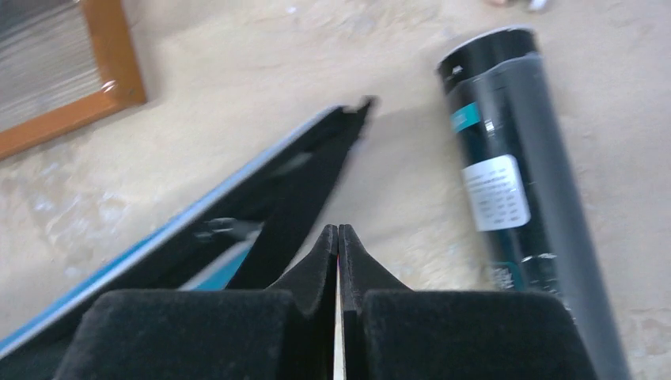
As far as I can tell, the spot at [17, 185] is 330 mm from the camera.
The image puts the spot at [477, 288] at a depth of 263 mm.
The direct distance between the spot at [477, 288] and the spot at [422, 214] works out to 69 mm.
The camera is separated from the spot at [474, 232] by 266 mm.
